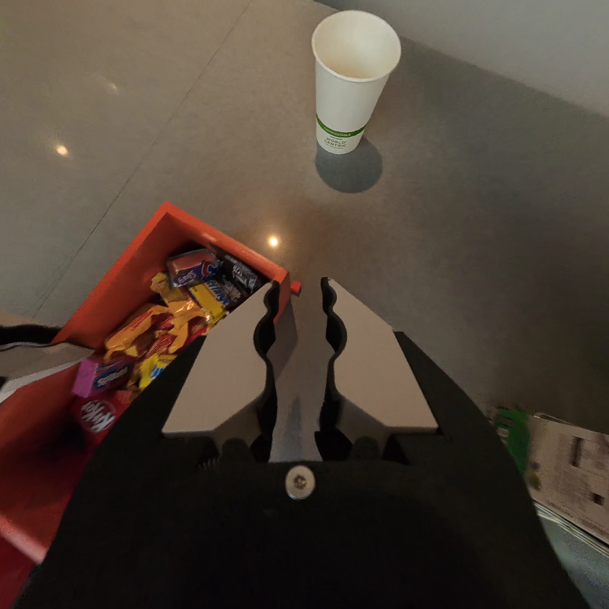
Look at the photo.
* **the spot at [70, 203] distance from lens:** 33 cm
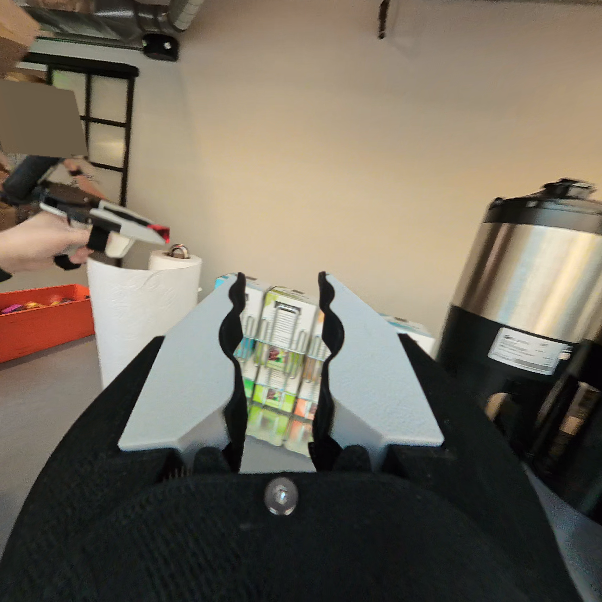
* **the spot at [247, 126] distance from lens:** 237 cm
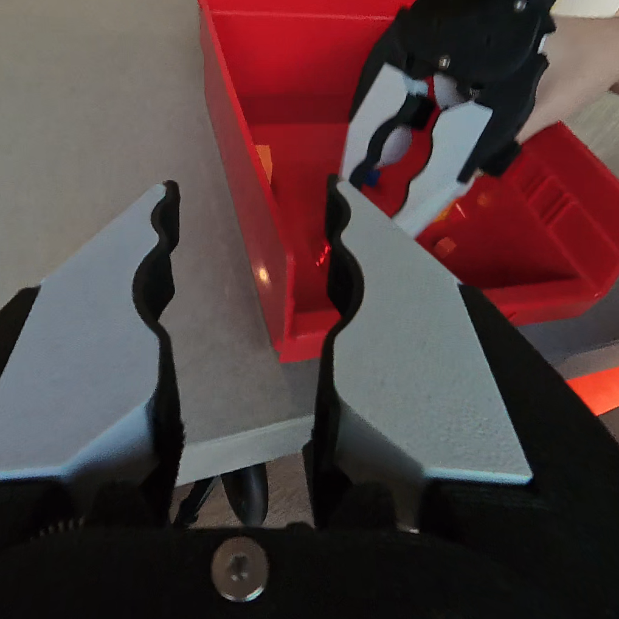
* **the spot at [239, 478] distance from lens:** 45 cm
